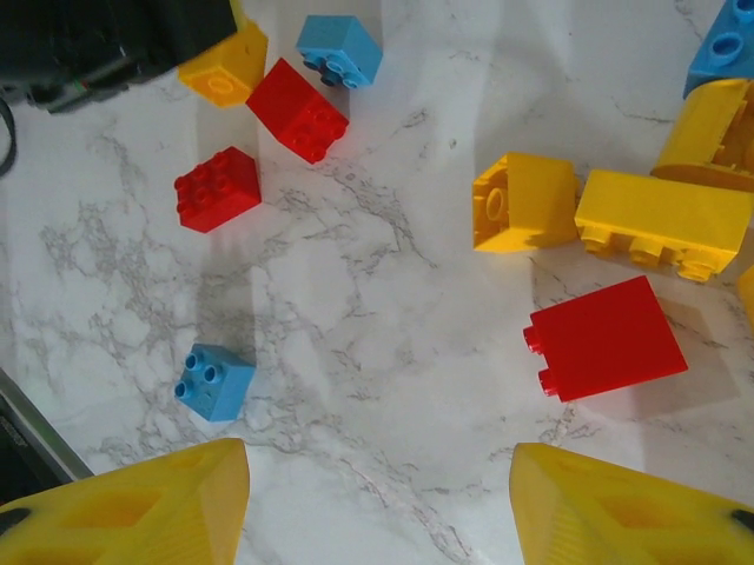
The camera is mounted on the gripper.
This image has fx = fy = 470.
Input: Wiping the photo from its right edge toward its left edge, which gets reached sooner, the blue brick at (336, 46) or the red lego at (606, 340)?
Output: the red lego
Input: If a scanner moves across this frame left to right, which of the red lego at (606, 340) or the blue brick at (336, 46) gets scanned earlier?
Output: the blue brick
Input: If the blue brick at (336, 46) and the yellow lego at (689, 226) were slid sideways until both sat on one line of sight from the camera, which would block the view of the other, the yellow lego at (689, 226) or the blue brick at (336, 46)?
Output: the yellow lego
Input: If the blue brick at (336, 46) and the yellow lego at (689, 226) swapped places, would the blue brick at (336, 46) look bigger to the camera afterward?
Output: yes
